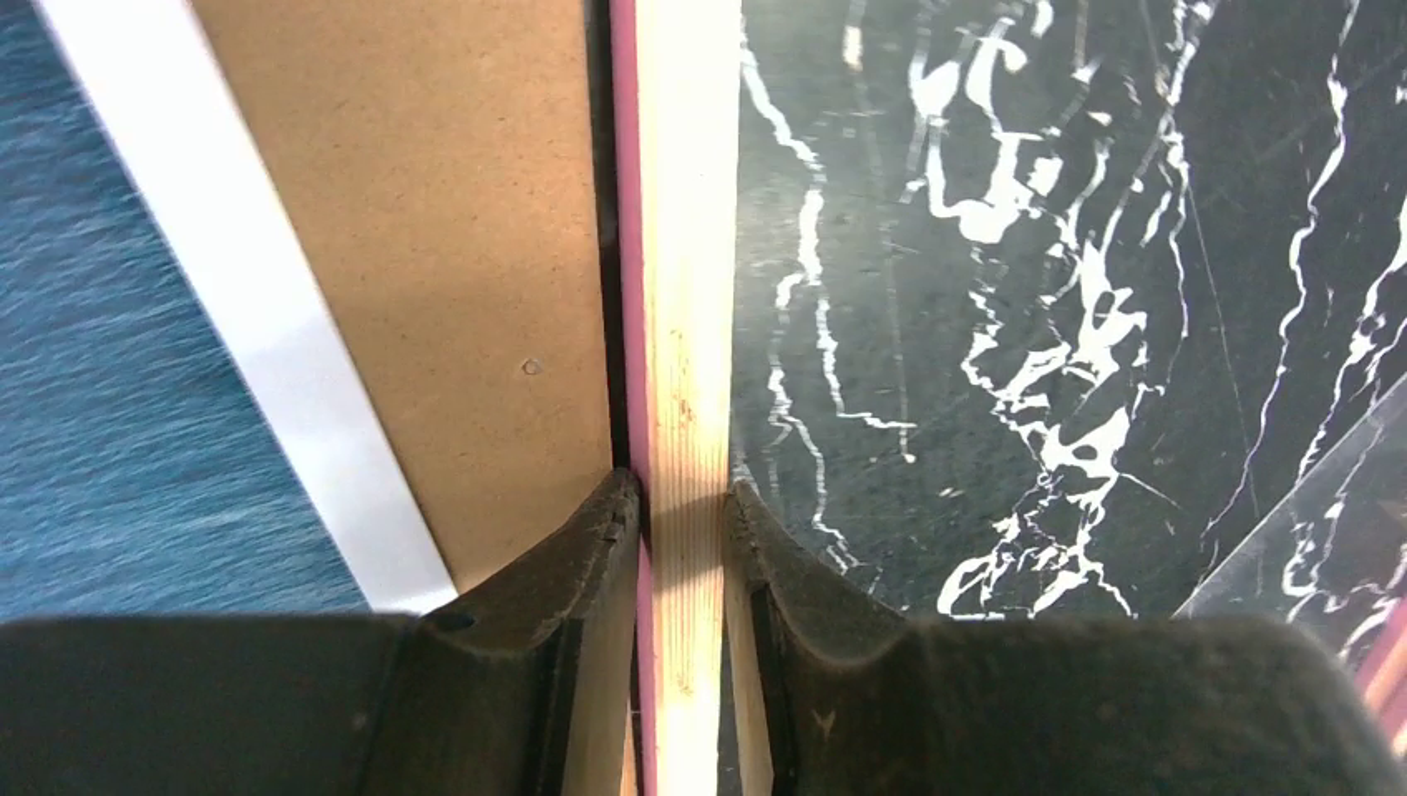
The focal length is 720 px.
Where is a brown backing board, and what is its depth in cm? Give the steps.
Position in the image: (412, 100)
Opposite edges: (326, 296), (591, 177)
Size in pixels = √((591 - 326)² + (296 - 177)²) = 290 px
Real size ≈ 4.7 cm
Depth = focal length × real size / size in pixels = 720 × 4.7 / 290 = 11.7 cm
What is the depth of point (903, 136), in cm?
13.7
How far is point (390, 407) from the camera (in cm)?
12.7
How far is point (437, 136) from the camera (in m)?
0.109
